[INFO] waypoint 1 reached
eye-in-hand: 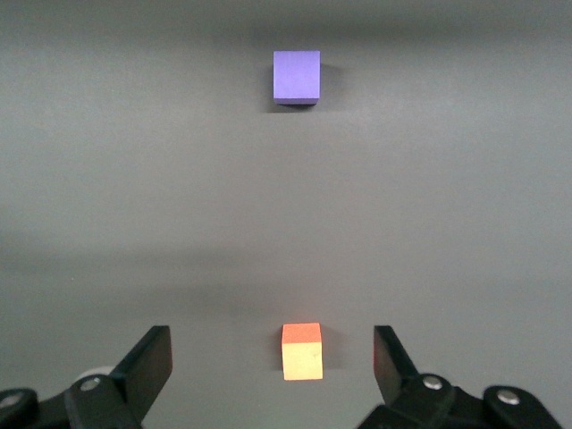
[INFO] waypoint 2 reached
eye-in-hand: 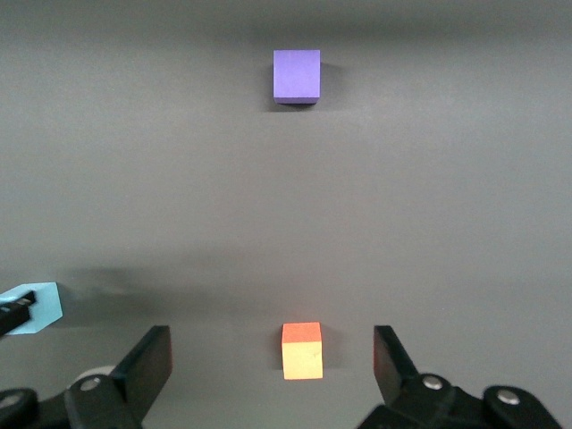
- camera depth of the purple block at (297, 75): 45.7 cm
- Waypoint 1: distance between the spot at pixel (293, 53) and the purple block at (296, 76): 2.8 cm
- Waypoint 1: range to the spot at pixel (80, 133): 52.8 cm
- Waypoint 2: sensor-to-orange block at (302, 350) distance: 52.1 cm
